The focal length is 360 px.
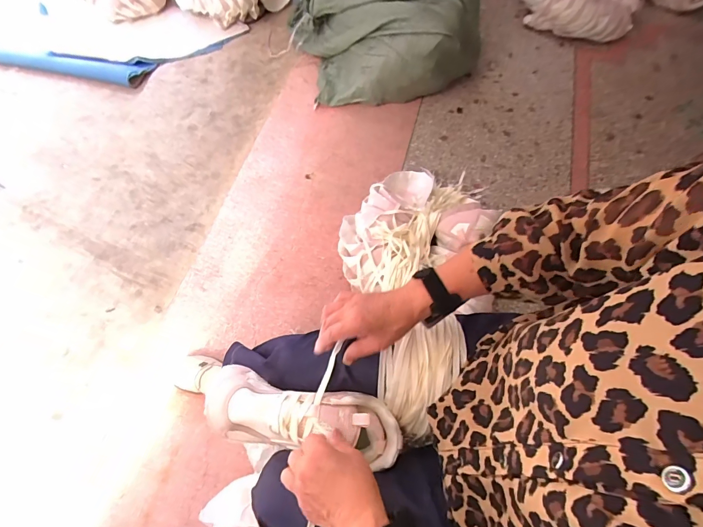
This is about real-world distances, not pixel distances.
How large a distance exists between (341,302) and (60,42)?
78.92 inches

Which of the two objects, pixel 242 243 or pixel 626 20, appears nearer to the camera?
pixel 242 243

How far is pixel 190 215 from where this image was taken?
1100mm

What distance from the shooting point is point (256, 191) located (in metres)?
1.136

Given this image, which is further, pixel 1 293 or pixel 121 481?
pixel 1 293

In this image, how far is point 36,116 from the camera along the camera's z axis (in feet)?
4.420

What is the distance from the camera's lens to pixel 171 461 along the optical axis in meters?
0.808

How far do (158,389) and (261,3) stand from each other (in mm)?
1450

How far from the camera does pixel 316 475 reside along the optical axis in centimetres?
34.1

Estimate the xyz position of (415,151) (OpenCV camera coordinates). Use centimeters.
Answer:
(21.5, -37.8, 119.8)

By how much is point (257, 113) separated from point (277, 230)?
514mm

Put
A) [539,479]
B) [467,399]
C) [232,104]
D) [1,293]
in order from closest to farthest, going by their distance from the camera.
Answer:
[539,479] < [467,399] < [1,293] < [232,104]

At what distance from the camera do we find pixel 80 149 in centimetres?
125.5

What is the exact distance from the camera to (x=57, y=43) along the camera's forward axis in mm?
1592

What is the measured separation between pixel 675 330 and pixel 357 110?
4.006ft

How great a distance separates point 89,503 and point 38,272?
66.9 centimetres

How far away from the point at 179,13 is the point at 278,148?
874 mm

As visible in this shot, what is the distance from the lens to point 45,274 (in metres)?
1.046

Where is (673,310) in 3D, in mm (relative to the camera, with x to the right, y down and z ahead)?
(190, 28, 209)

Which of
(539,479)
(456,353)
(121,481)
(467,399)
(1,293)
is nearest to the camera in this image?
(539,479)

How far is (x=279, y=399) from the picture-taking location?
455 mm

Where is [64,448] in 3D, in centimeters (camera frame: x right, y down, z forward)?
(-67.5, 43.5, 83.7)

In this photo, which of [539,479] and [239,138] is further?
[239,138]
